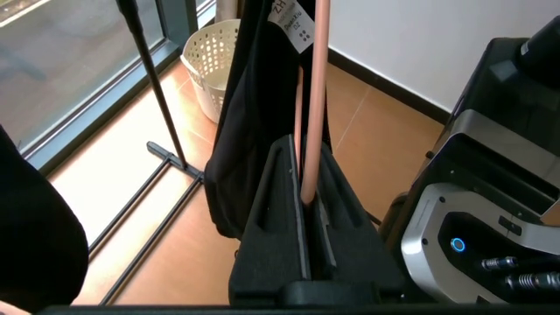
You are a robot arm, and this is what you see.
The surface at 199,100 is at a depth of 130.0 centimeters.
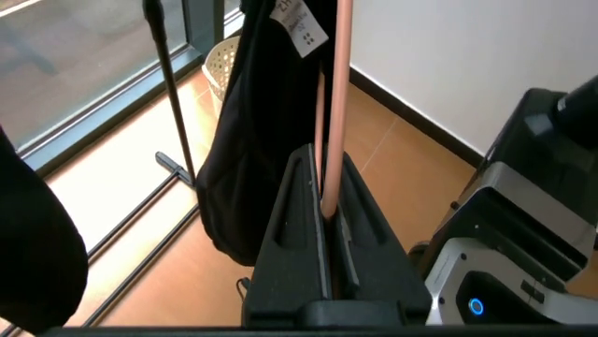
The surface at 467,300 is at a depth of 35.3 centimeters.
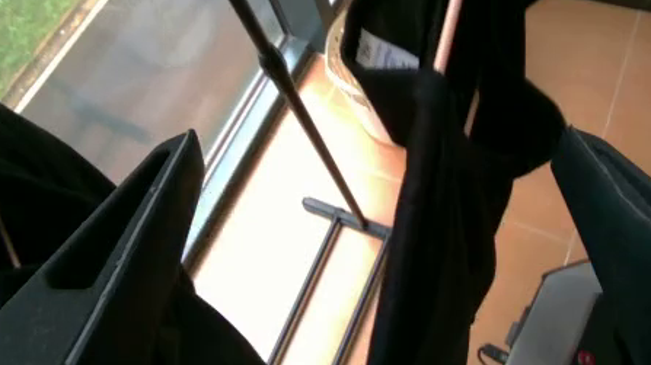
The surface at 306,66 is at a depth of 168.5 centimeters.
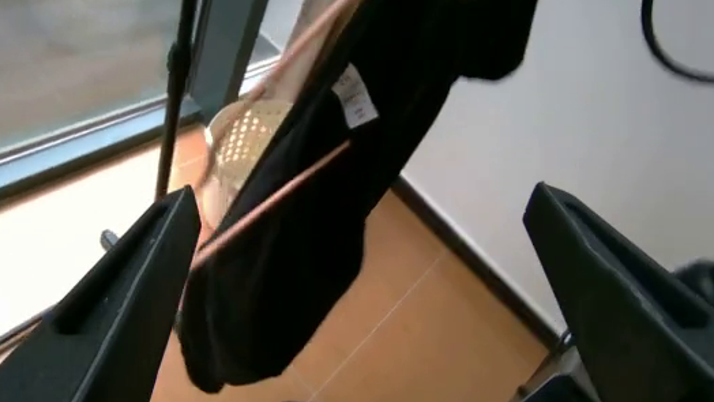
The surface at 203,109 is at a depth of 160.9 centimeters.
